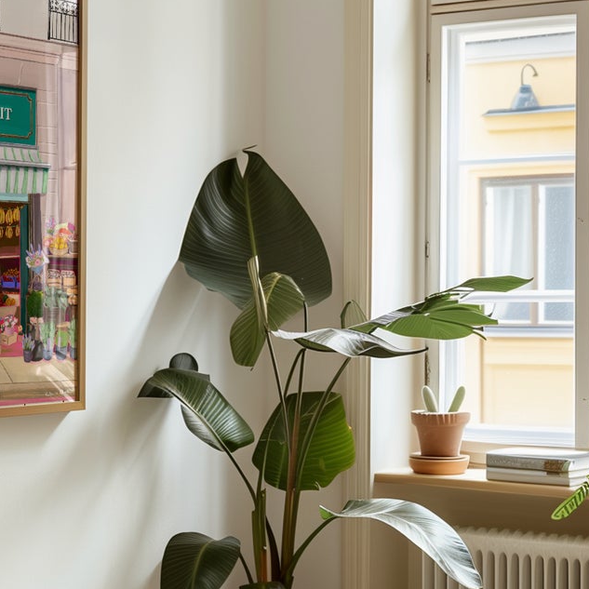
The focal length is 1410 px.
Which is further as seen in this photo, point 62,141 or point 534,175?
point 534,175

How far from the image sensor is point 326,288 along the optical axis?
173 inches

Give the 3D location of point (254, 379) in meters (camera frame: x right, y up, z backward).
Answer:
(-0.13, -0.28, -4.67)

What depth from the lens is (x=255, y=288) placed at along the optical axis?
403 cm

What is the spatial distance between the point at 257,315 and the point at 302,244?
1.36 feet

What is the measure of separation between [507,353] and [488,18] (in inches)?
43.6

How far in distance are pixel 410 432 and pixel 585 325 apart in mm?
701

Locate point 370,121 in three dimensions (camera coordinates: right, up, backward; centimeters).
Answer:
(24, 55, -454)

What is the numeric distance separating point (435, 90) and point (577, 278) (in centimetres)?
80

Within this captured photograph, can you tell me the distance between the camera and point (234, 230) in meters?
4.40

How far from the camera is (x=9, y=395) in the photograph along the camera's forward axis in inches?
145

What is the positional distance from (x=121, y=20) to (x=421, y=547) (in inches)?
68.9

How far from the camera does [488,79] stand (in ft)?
15.6

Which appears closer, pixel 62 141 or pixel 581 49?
pixel 62 141

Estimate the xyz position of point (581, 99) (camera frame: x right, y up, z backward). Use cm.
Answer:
(91, 62, -455)

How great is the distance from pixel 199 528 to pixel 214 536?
0.07 meters

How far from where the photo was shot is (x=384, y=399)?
461cm

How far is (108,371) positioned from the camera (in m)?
4.08

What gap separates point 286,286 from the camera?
13.3 feet

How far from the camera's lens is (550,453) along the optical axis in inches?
175

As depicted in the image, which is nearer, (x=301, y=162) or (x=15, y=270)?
(x=15, y=270)
